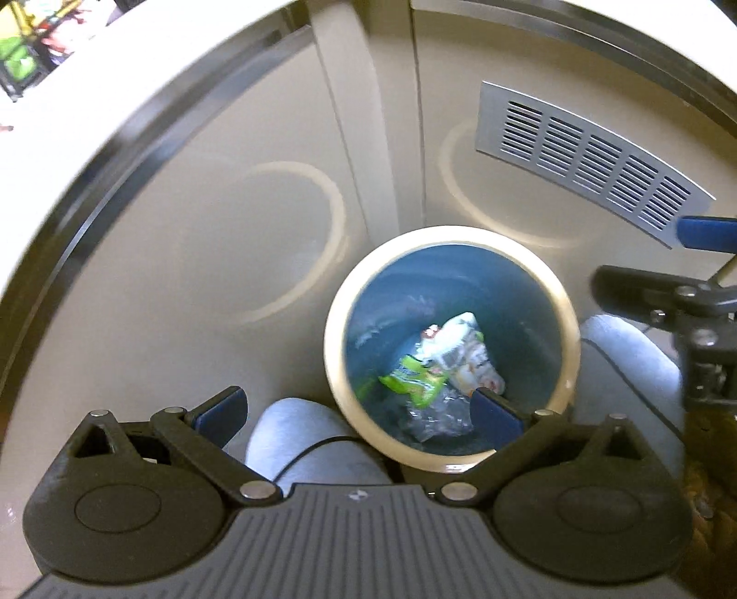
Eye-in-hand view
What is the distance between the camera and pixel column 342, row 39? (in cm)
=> 22
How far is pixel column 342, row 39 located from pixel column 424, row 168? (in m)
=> 0.18
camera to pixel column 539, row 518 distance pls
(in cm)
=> 5
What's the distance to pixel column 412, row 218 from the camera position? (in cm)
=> 47
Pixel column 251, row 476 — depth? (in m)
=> 0.06
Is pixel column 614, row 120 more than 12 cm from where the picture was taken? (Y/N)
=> Y
